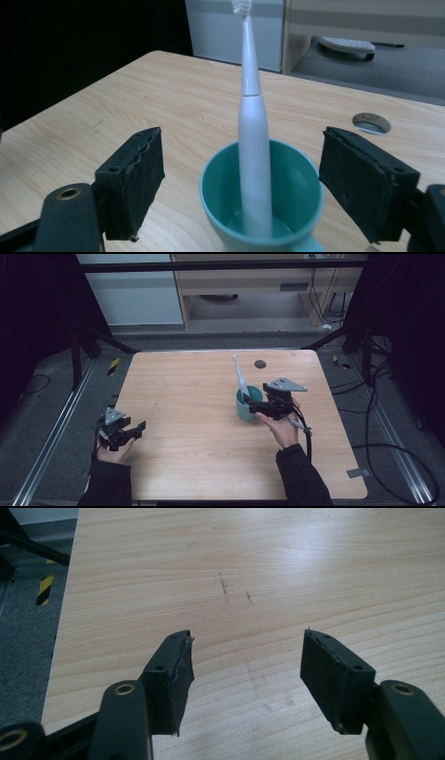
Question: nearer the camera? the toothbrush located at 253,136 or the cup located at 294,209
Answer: Comparing the toothbrush located at 253,136 with the cup located at 294,209, the nearer to the camera is the toothbrush.

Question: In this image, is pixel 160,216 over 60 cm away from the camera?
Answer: Nope.

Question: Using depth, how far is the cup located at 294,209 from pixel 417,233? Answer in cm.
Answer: Taking depth into account, the cup located at 294,209 and pixel 417,233 are 15.6 cm apart.

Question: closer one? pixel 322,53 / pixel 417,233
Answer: Between pixel 322,53 and pixel 417,233, the lens is nearest to pixel 417,233.

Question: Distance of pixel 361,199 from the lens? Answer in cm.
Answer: The range from the camera to pixel 361,199 is 7.3 cm.

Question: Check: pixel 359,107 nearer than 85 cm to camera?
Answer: Yep.

